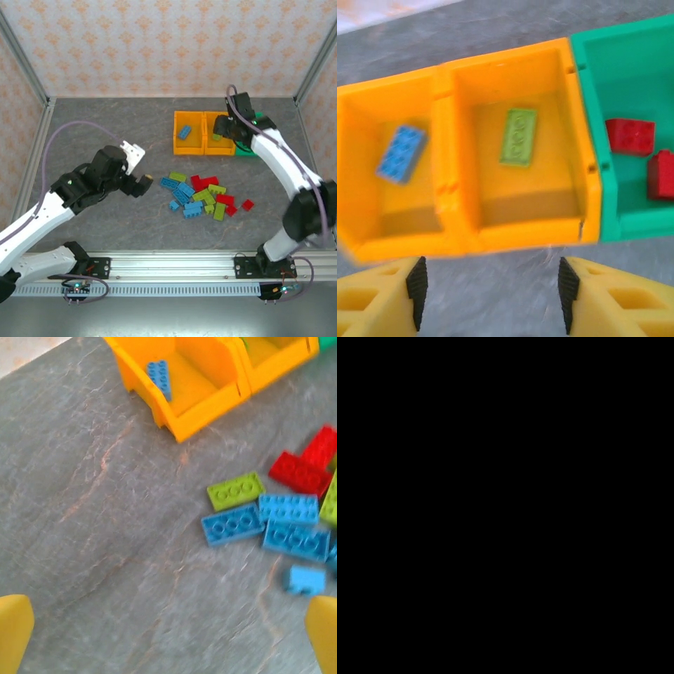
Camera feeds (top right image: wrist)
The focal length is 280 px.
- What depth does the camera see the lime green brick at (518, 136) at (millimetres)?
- 302 millimetres
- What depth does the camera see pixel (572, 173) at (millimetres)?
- 290 millimetres
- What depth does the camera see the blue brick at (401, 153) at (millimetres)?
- 307 millimetres
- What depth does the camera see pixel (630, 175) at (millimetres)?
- 284 millimetres
